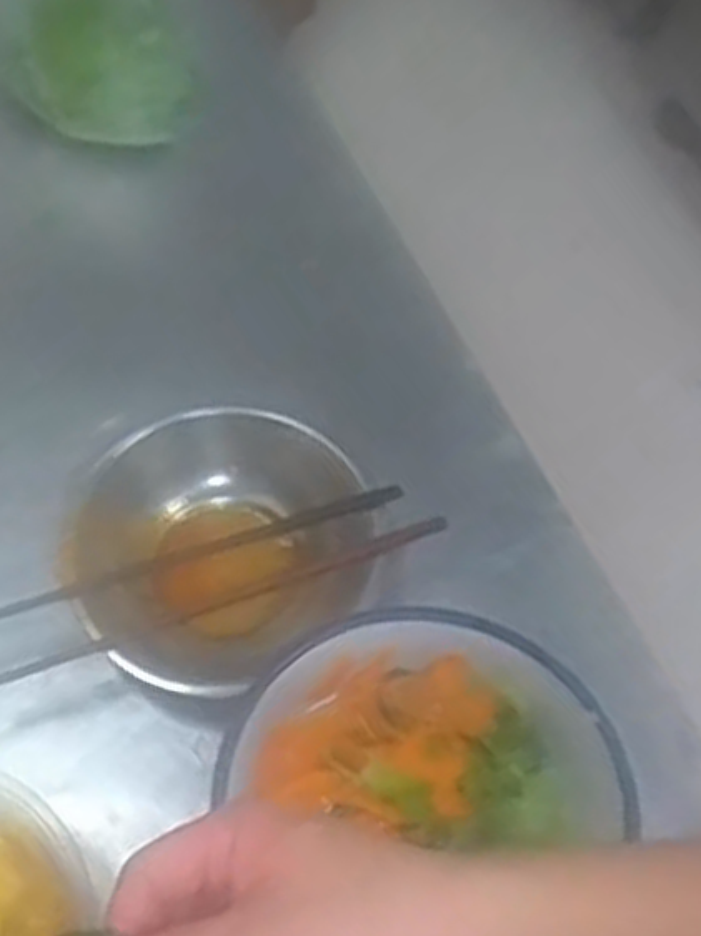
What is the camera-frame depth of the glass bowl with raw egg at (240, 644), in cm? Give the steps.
Edge pixels: (61, 525), (383, 525)
True span parallel to the image plane ≈ 17.3 cm
Span in pixels = 383 - 61 = 322 px
Focal length ≈ 1230 px
Distance from the camera = focal length × true span / span in pixels = 1230 × 17.3 / 322 = 66.1 cm
